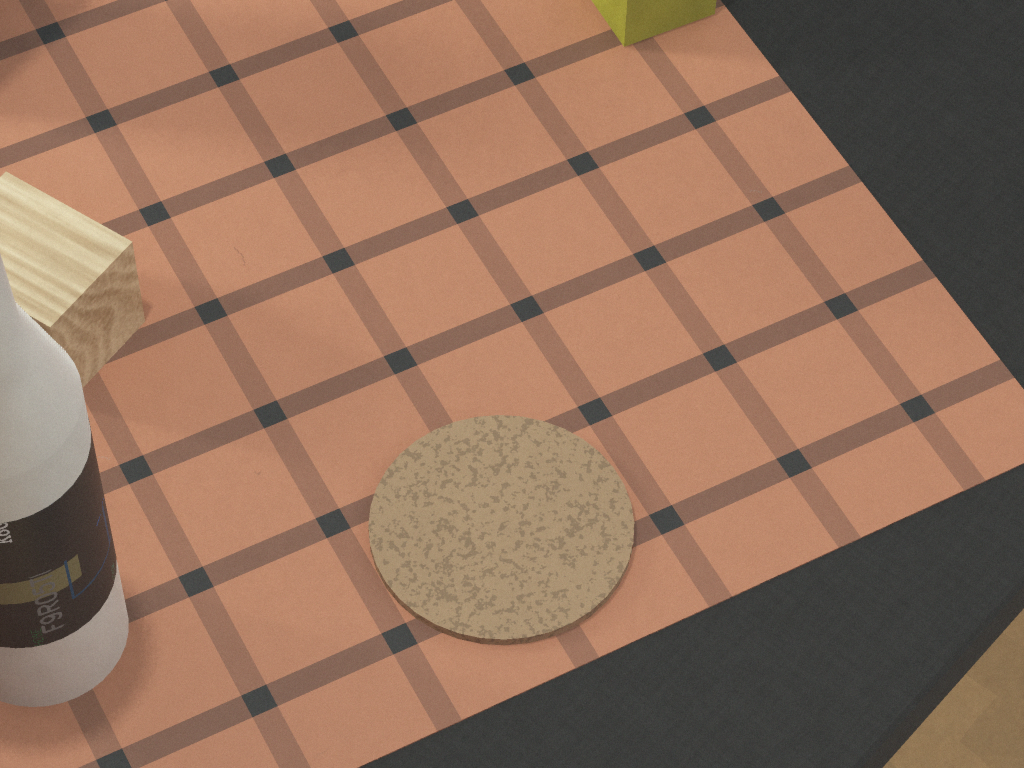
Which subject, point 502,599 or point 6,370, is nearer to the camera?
point 6,370

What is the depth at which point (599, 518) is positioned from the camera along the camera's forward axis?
95.1 centimetres

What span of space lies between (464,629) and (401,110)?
0.24m

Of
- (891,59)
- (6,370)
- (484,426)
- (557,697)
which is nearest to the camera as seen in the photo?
(6,370)

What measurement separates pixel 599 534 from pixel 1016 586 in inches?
5.85

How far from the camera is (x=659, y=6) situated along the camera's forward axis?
107.8 cm

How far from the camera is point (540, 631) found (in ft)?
3.03

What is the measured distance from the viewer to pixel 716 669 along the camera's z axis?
921 mm

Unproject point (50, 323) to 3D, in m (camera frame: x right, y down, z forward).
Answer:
(-0.163, -0.021, 0.943)

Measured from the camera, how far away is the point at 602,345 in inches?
39.39

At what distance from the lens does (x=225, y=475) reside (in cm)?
96.4

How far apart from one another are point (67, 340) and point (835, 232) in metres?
0.30

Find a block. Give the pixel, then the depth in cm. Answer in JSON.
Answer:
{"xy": [69, 274], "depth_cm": 95.6}

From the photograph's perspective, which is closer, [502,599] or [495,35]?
[502,599]

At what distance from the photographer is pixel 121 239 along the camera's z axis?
96.5cm

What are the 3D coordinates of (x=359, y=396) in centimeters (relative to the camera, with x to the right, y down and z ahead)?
(-5.6, 0.5, 98.5)

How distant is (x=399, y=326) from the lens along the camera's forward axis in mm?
1004

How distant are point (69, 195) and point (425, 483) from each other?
0.643 ft
